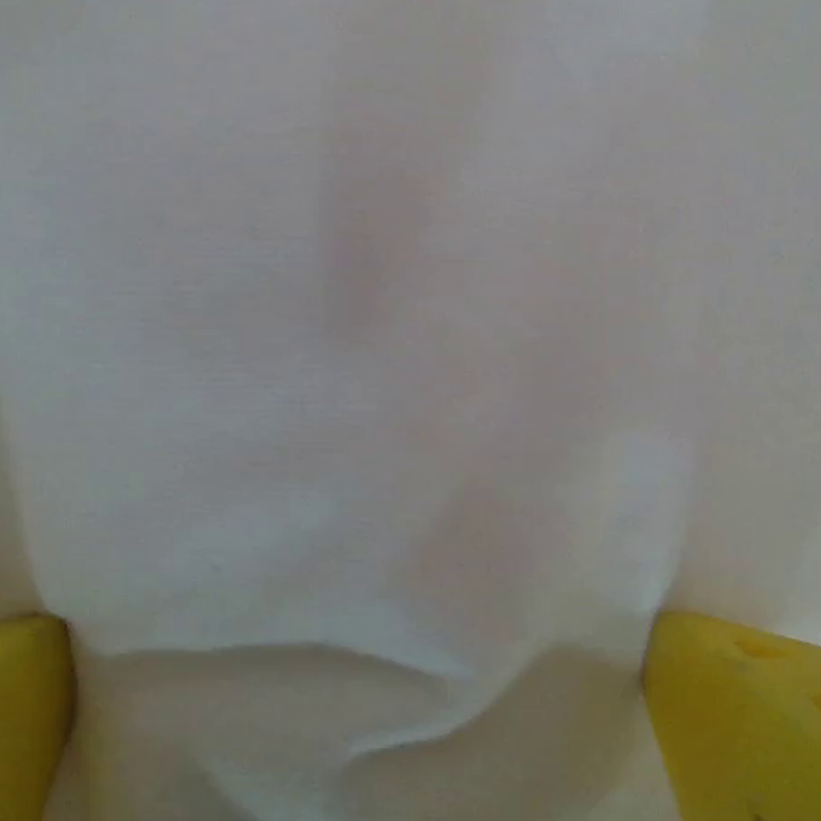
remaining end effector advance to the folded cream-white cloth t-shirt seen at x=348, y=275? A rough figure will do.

That'd be 1 cm.

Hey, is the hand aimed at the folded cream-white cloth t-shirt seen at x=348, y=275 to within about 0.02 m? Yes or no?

no

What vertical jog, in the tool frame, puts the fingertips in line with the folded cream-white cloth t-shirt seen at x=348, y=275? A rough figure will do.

Move the gripper 5 cm up.

